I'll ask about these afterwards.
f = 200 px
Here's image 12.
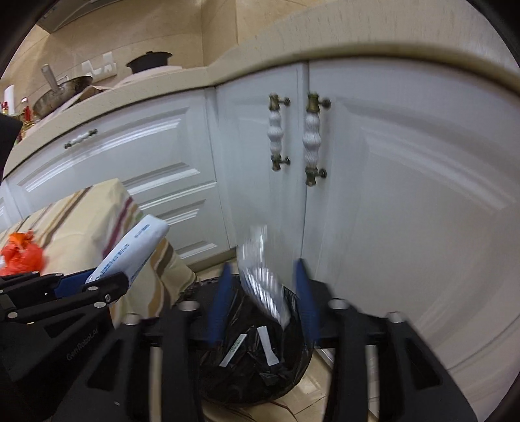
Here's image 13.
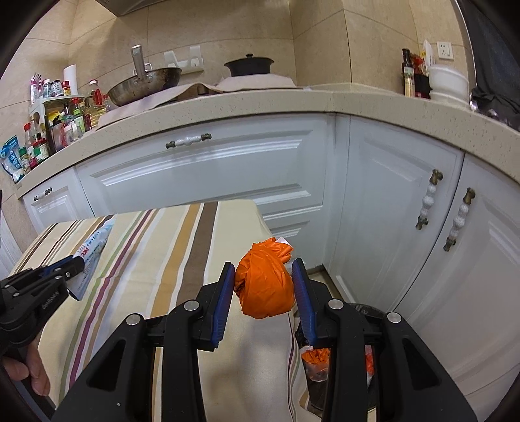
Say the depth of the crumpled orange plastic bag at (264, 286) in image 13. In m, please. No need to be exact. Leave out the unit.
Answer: 0.11
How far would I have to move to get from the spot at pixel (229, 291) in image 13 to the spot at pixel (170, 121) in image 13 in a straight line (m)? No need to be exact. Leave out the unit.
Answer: 0.46
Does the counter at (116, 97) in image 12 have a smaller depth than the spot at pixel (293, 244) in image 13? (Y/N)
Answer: Y
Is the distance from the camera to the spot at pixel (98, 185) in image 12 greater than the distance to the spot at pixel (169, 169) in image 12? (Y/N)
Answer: N
